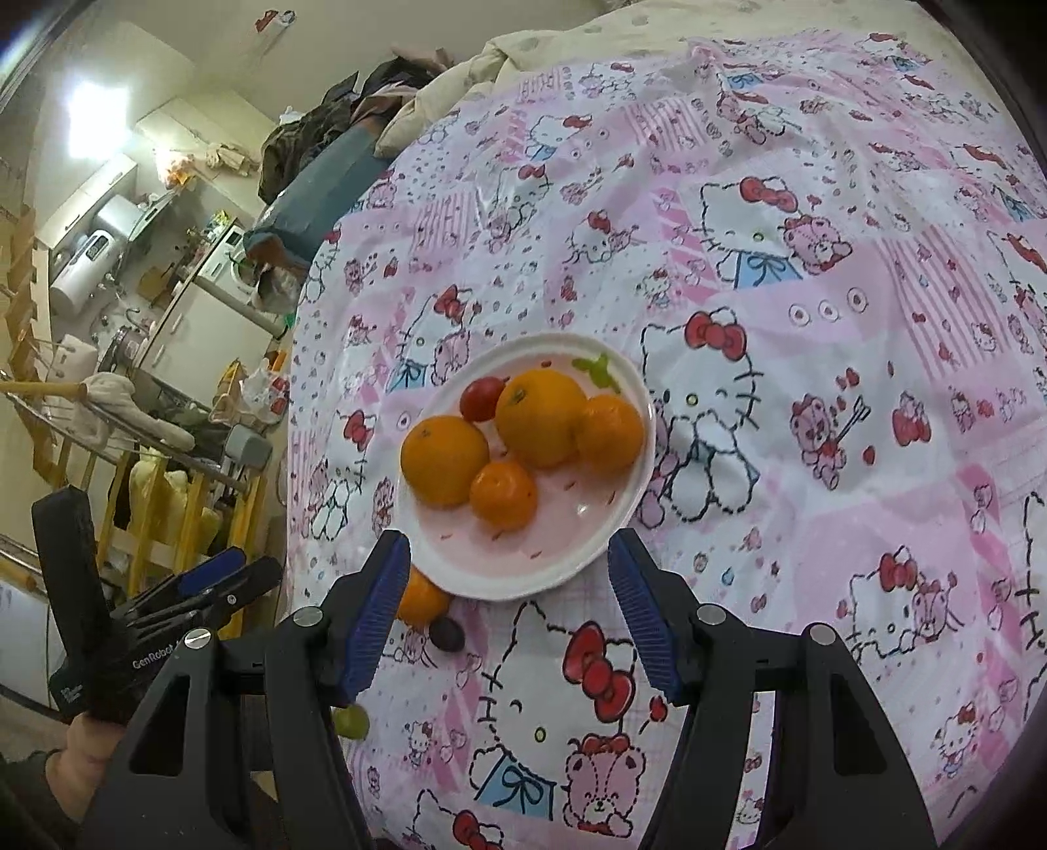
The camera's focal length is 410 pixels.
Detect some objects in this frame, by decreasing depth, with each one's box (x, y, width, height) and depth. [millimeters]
white plastic bag: [238, 360, 51, 65], 1762 mm
red cherry tomato: [459, 377, 46, 45], 283 mm
orange fruit: [400, 415, 89, 93], 267 mm
orange fruit: [397, 564, 55, 66], 245 mm
dark purple fruit: [429, 615, 36, 38], 243 mm
white plate: [394, 332, 261, 269], 243 mm
orange fruit: [469, 460, 68, 71], 242 mm
orange fruit: [495, 368, 91, 101], 239 mm
green fruit: [332, 704, 38, 36], 230 mm
orange fruit: [575, 394, 70, 80], 211 mm

